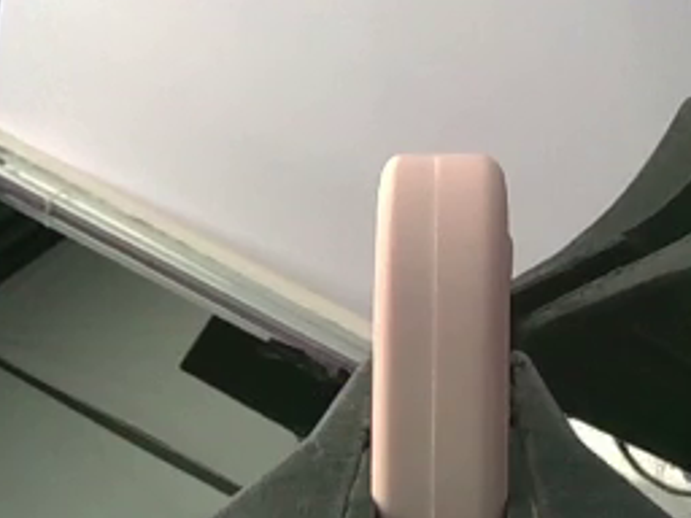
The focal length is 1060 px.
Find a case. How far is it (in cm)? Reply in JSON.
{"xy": [446, 306], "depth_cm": 9.4}
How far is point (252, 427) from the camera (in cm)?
342.1
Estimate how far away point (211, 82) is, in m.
0.877
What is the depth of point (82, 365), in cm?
340.0
